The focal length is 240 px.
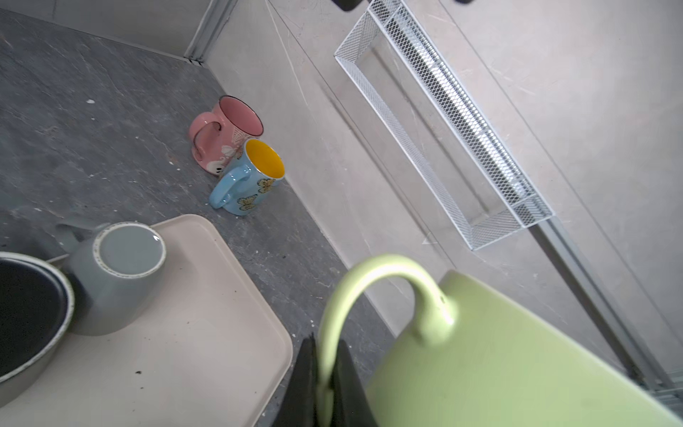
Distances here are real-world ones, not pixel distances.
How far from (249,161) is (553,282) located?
2.158ft

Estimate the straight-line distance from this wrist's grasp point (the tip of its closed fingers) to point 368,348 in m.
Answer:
0.513

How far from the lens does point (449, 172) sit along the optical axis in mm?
529

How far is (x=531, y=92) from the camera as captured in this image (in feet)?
1.441

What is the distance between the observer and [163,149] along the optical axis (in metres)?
0.416

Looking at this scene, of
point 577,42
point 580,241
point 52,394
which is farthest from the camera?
point 580,241

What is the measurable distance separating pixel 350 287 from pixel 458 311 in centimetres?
3.7

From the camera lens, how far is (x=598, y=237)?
18.04 inches

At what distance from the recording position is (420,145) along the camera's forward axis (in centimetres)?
53.7

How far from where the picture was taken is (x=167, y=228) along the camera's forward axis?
346 millimetres

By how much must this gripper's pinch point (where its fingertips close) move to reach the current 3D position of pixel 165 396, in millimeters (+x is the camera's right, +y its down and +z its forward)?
(-170, 133, 161)

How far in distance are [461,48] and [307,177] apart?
42.6cm

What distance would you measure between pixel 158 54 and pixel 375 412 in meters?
0.720

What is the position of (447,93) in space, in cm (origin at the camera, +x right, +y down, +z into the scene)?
(23.5, -21.8, 46.2)

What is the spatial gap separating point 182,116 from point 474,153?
0.590 meters

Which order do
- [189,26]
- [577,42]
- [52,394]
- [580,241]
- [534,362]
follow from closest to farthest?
[534,362]
[52,394]
[577,42]
[580,241]
[189,26]

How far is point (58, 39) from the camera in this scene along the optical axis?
37.9cm

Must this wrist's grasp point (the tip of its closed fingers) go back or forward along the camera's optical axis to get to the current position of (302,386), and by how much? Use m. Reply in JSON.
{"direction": "back", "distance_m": 0.026}

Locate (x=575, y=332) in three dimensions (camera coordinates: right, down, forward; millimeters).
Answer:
(541, 241, 518)

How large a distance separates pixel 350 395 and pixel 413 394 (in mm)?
25

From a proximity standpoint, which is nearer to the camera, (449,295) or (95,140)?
(449,295)

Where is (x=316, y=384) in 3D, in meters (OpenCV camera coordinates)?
(-0.003, 0.052, 0.078)

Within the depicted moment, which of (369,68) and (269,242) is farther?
(369,68)

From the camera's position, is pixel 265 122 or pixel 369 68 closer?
pixel 369 68

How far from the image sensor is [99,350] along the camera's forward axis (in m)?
0.238

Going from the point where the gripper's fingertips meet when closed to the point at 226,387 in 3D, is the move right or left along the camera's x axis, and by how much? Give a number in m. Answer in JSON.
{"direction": "left", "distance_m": 0.124}

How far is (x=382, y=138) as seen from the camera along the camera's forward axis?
56.4 cm
